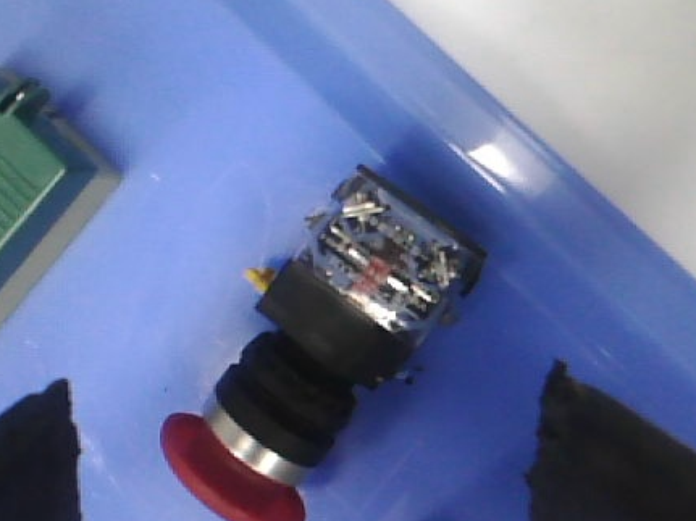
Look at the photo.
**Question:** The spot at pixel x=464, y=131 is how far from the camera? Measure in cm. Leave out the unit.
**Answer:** 16.4

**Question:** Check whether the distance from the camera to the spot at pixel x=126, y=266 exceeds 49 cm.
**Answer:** nope

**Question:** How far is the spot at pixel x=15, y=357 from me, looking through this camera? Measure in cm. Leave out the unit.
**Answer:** 21.2

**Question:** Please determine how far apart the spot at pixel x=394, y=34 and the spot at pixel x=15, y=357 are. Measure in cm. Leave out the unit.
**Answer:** 13.3

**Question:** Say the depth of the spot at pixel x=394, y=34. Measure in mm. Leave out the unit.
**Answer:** 166

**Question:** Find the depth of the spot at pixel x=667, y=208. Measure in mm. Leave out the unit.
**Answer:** 189

